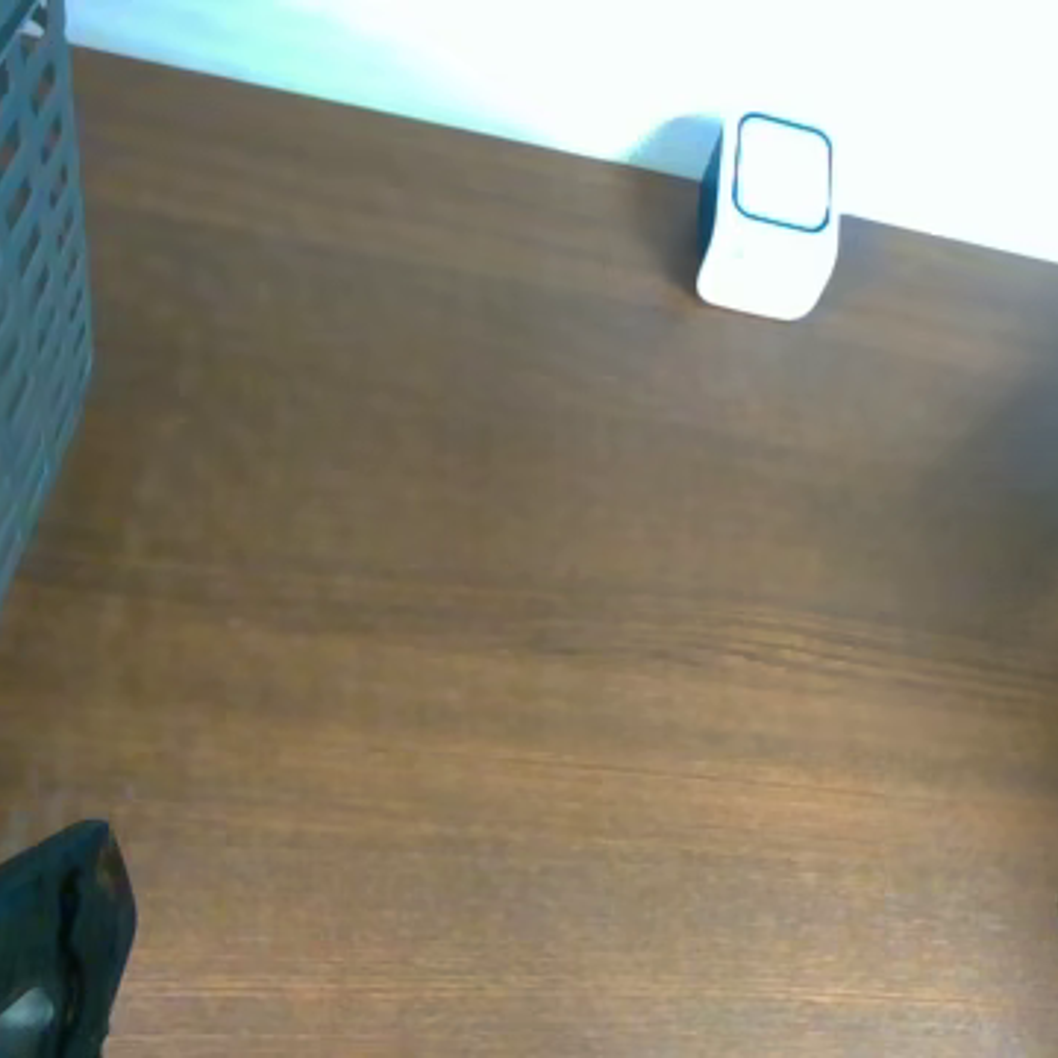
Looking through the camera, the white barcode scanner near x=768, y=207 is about 65 centimetres away.
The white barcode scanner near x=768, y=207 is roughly 9 centimetres across.
